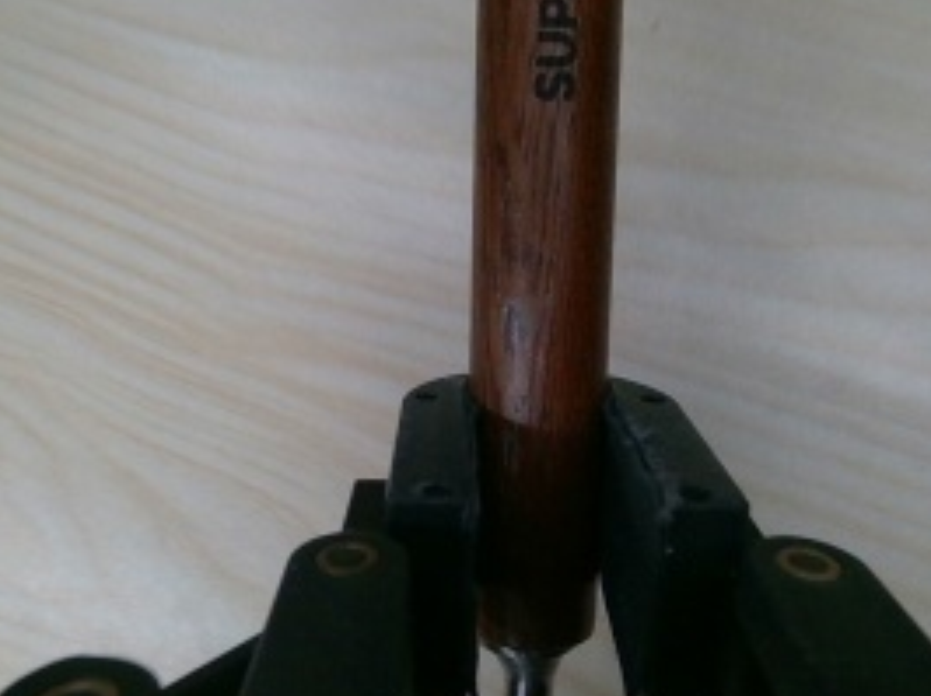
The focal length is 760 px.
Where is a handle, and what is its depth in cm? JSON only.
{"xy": [544, 225], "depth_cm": 8.2}
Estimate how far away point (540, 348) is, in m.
0.084
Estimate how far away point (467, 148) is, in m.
0.159
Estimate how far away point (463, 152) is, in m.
0.159
